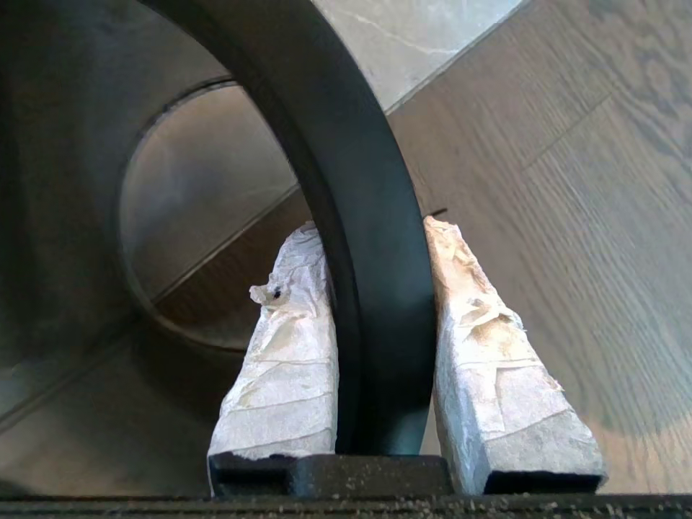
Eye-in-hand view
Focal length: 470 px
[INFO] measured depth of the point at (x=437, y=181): 19.1 inches
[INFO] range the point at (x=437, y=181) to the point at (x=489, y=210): 2.7 inches
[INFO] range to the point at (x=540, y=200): 20.4 inches
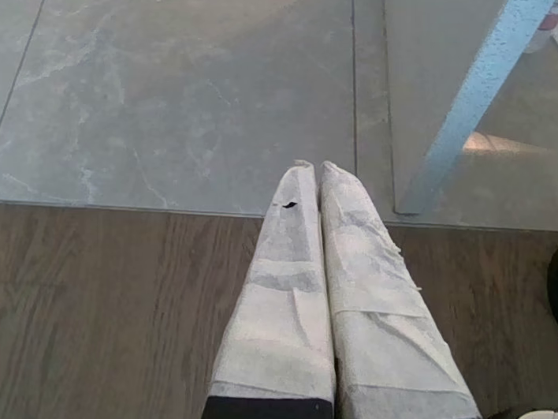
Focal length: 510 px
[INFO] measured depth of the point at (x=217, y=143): 33.8 inches
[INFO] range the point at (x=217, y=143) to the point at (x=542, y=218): 21.2 inches
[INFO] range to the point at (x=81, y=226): 30.8 inches
